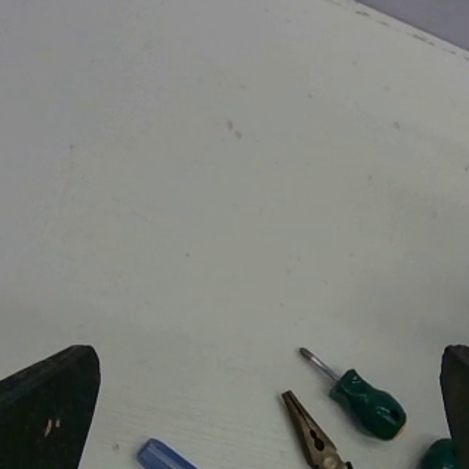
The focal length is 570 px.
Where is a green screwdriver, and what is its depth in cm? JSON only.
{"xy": [371, 406], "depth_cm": 42.2}
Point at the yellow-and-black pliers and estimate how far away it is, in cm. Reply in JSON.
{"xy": [320, 453], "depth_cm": 41.1}
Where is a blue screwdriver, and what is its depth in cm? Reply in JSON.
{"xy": [158, 458], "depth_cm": 36.6}
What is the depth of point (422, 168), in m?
0.577
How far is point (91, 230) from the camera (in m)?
0.421
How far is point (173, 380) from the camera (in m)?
0.402
